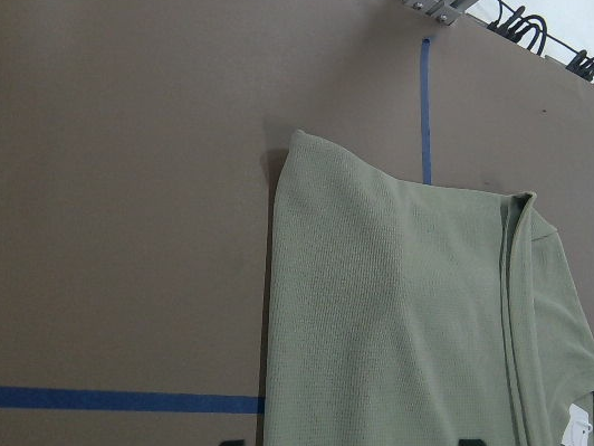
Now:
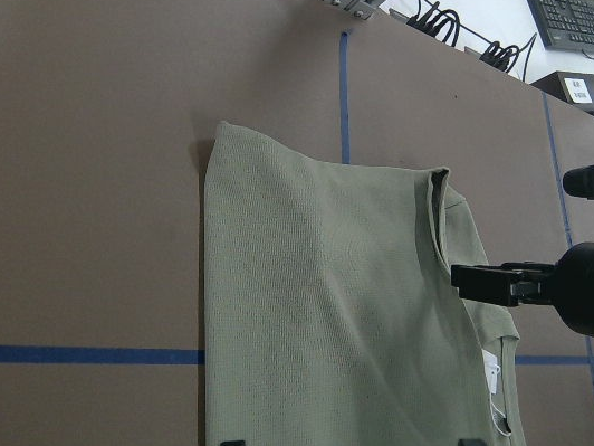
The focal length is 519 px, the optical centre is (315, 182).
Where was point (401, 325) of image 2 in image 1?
[484, 371]
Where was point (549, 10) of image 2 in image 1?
out of view
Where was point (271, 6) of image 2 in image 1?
[349, 8]
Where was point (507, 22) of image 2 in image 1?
[589, 29]
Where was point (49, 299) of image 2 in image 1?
[104, 333]
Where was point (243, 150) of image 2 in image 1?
[317, 167]
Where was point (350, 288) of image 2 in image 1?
[429, 327]
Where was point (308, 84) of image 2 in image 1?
[387, 95]
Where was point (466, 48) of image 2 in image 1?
[546, 57]
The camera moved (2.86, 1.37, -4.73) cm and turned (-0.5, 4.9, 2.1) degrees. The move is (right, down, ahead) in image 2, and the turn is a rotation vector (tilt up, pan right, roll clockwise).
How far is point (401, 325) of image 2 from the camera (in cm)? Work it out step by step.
Match in image 1: (484, 371)
Lens distortion: small
Corrected for the turn = (484, 371) rotated by (0.5, -4.9, -2.1) degrees = (442, 356)
Disparity in x = 442 - 401 = 41 px
Pixels from centre = 442 - 315 = 127 px
Depth = (focal length · move right - pixels from centre · move ahead) / disparity = (519 · 2.86 - 127 · (-4.73)) / 41 = (1484.34 - (-600.71)) / 41 = 2085.05 / 41 = 50.9 cm
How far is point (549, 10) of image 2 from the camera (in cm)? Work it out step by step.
Match in image 1: out of view, so can't triangulate
Depth by eye ≈ 114.1 cm
